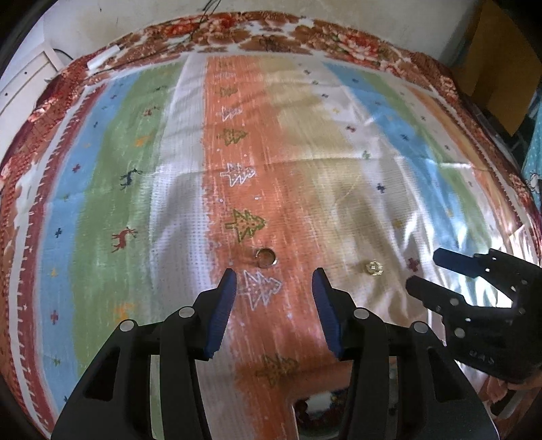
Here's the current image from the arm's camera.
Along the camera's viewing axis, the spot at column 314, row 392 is 5.7 inches out.
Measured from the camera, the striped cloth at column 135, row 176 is 8.6 inches away.
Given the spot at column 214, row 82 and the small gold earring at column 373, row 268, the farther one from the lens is the spot at column 214, row 82.
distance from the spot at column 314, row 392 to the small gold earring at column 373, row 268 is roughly 5.7 inches
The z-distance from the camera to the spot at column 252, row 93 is 12.7 inches.
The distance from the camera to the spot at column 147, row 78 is 13.0 inches.
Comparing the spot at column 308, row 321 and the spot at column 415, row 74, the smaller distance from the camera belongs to the spot at column 308, row 321.
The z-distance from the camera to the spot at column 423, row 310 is 7.2 inches.
